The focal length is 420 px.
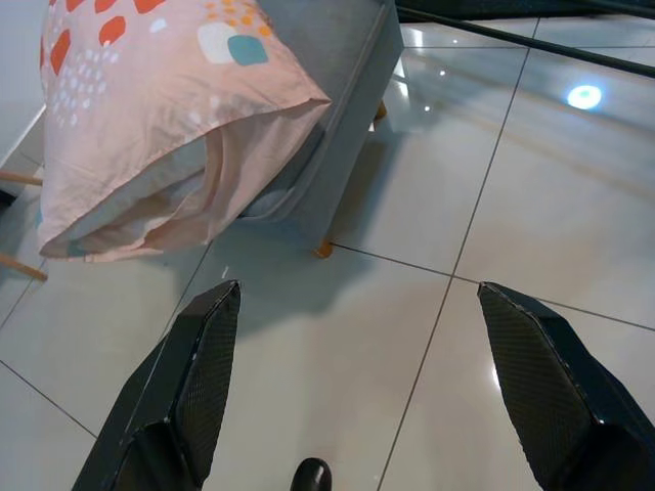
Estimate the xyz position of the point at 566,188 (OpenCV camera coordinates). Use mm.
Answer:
(494, -104, 836)

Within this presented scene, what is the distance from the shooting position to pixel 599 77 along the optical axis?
92.0 centimetres

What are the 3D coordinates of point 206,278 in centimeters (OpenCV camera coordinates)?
(-29.6, 9.7, 104.6)

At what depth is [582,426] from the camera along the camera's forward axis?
6.9 centimetres

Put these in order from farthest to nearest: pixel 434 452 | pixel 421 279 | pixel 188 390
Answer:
pixel 421 279
pixel 434 452
pixel 188 390

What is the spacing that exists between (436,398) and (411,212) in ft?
1.285

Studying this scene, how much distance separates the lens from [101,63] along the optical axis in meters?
0.541

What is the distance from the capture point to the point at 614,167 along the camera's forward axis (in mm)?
828

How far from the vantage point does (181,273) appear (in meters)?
1.096

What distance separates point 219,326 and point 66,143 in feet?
1.799

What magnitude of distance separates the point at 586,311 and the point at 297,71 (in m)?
0.629

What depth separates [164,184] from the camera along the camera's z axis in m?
0.532

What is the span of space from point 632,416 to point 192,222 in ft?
1.823

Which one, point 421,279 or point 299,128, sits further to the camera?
point 421,279

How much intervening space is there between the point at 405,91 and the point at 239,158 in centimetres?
70.2

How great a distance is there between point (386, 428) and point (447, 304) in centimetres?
25.7

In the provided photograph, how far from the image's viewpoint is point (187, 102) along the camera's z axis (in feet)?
1.589

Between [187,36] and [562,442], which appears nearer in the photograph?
[562,442]

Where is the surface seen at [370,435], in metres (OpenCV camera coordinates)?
(0.085, 0.351, 0.743)

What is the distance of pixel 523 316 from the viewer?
91 mm

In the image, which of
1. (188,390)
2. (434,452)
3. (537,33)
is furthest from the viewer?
(537,33)

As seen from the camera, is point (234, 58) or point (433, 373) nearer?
point (234, 58)

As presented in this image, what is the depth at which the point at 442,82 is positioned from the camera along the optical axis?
1062 mm
